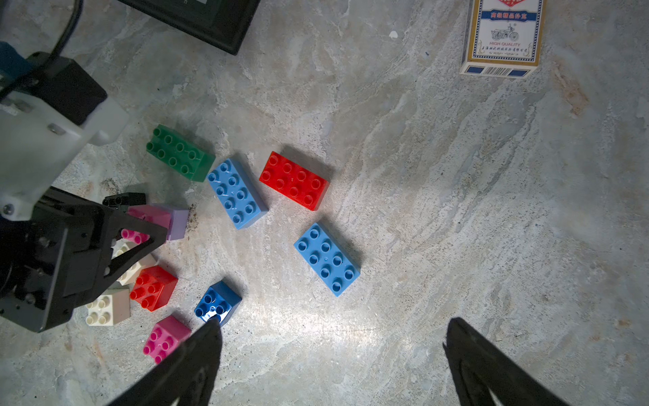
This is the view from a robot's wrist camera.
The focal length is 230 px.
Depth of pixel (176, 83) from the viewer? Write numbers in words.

twenty-six centimetres

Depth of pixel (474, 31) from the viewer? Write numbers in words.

twenty centimetres

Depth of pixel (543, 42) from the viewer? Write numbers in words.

twenty-one centimetres

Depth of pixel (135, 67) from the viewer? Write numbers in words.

twenty-seven centimetres

